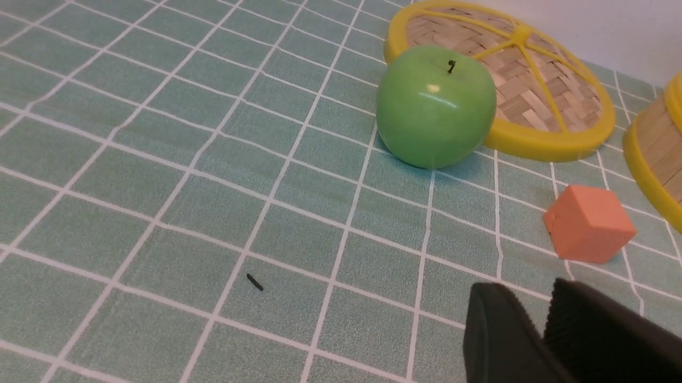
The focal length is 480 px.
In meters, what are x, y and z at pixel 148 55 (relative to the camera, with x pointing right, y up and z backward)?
(-0.134, 0.098, -0.332)

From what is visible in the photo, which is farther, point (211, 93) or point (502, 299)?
point (211, 93)

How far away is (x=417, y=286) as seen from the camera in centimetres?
26.3

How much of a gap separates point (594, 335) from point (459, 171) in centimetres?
25.3

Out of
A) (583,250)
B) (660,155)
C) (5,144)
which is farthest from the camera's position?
(660,155)

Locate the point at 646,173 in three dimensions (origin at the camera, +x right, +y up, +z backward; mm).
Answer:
(245, 19, -391)

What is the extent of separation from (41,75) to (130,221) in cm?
12.5

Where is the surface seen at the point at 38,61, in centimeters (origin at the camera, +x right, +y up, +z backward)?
(-18.8, 8.4, -29.8)

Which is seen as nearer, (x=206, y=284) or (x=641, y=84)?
(x=206, y=284)

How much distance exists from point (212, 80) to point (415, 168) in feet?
0.501

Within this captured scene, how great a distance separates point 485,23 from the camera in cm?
43.6

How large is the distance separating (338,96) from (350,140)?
1.92 inches

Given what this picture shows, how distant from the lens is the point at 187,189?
264mm

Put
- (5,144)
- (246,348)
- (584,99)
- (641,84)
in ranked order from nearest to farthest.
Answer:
(246,348)
(5,144)
(584,99)
(641,84)

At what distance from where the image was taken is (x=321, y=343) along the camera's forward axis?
0.739 feet

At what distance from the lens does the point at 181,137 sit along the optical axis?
0.289 m

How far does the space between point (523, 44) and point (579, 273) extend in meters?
0.212

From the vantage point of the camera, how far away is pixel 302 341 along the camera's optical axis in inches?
8.80

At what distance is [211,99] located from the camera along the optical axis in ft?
1.049

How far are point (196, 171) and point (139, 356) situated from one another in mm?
110

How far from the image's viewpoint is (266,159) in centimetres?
29.6

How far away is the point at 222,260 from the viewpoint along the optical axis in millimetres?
240
